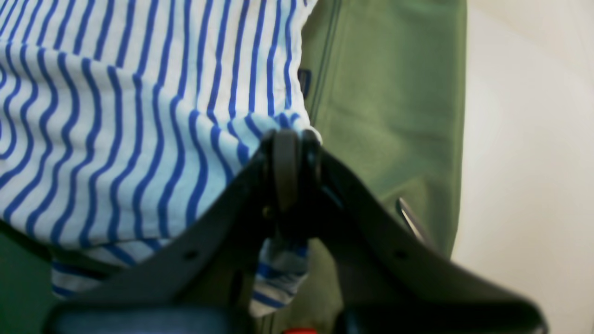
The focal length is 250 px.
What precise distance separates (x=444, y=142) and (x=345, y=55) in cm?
14.0

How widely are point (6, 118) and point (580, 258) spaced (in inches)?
22.43

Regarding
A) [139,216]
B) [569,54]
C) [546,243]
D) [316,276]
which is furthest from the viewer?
[569,54]

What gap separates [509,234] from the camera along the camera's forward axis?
280 millimetres

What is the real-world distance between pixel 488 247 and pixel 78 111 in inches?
15.20

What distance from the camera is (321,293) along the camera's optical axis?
22.2cm

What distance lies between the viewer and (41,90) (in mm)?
170

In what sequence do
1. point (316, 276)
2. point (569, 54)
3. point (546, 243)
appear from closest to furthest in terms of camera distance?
point (316, 276)
point (546, 243)
point (569, 54)

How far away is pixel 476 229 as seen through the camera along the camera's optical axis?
10.67 inches

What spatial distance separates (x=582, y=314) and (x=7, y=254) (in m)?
0.558

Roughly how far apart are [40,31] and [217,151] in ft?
0.509

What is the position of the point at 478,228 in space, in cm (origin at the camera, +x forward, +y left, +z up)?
(27.2, -19.5, -6.6)

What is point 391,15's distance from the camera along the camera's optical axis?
0.294 metres

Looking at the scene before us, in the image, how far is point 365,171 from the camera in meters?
0.254

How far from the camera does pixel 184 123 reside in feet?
0.559

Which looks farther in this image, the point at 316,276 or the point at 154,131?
the point at 316,276

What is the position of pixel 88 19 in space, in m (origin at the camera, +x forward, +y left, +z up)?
(0.178, 0.149, 0.106)

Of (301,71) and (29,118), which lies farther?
(301,71)

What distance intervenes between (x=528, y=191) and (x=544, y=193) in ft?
0.082

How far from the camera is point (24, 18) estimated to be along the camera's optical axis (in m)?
0.179

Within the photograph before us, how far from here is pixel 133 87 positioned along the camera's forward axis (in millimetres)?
174

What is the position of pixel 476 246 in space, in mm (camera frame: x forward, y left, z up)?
(267, -189, -83)

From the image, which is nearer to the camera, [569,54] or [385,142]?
[385,142]
